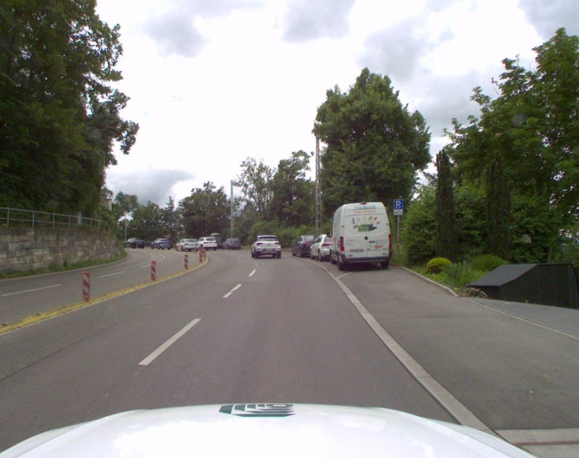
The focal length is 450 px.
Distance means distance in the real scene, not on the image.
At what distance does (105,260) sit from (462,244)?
22.2 meters

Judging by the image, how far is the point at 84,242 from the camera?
2511cm

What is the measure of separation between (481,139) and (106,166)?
2458 cm

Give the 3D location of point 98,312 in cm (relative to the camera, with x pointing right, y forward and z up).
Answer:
(-394, 890, -169)

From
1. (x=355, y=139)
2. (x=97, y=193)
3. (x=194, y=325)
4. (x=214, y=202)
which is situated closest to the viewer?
(x=194, y=325)

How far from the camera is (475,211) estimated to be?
1586cm

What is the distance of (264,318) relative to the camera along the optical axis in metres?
8.26

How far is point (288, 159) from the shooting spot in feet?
173

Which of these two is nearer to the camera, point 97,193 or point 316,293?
point 316,293

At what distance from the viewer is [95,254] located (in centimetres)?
2704

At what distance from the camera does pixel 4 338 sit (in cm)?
643

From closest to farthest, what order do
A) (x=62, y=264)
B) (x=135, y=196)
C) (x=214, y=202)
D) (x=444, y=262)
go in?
(x=444, y=262), (x=62, y=264), (x=135, y=196), (x=214, y=202)

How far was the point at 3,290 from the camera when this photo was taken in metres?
13.5

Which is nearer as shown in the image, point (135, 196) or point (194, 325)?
point (194, 325)

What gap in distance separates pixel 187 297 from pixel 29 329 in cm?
426

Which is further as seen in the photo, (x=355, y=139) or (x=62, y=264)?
(x=355, y=139)

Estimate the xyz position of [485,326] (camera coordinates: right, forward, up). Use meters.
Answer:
(3.01, 7.32, -1.50)

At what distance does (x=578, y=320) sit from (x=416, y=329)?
2.91 m

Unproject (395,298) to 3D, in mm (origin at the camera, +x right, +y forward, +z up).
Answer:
(2371, 10549, -1567)

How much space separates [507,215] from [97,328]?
13.0 meters

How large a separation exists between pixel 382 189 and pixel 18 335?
103 ft

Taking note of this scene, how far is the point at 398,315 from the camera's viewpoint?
8403mm

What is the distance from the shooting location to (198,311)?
891 cm
